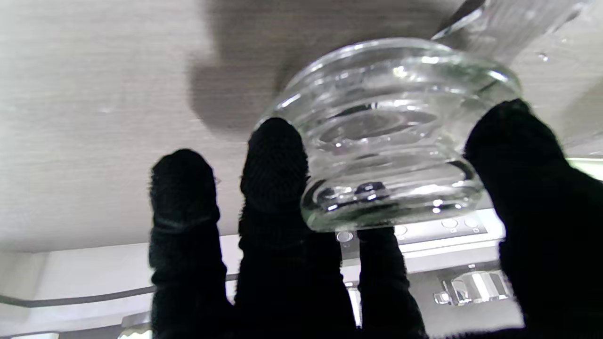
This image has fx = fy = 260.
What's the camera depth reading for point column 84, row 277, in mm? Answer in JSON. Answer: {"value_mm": 421}
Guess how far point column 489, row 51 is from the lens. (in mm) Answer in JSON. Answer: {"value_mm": 89}
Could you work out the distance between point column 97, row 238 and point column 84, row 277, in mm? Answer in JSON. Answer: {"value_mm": 137}
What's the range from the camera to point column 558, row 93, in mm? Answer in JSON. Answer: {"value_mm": 120}
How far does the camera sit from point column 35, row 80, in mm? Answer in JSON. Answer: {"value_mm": 80}
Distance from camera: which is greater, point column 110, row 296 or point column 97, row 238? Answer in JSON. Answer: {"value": "point column 110, row 296"}
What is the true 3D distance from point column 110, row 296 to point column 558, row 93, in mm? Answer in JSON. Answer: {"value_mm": 585}
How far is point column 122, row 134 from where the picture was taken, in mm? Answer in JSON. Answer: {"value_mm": 115}
